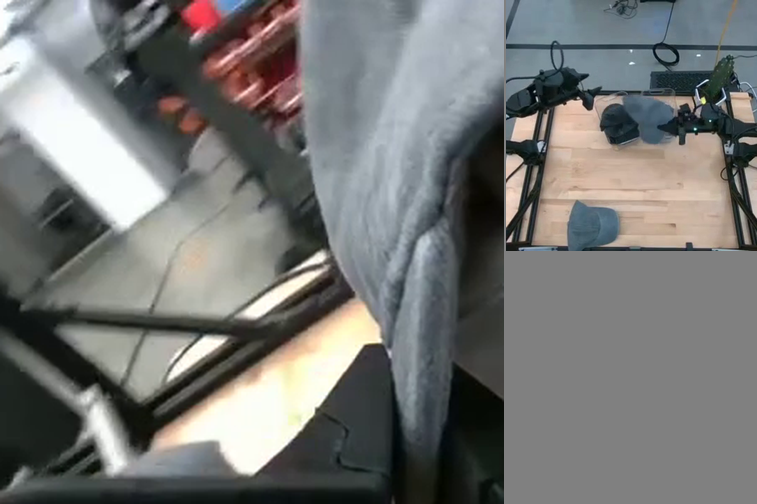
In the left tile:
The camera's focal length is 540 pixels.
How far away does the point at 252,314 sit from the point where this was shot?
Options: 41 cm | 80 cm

80 cm

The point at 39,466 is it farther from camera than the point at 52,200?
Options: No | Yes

No

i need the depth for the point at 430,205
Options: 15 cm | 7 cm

7 cm

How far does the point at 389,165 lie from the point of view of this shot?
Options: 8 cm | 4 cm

8 cm

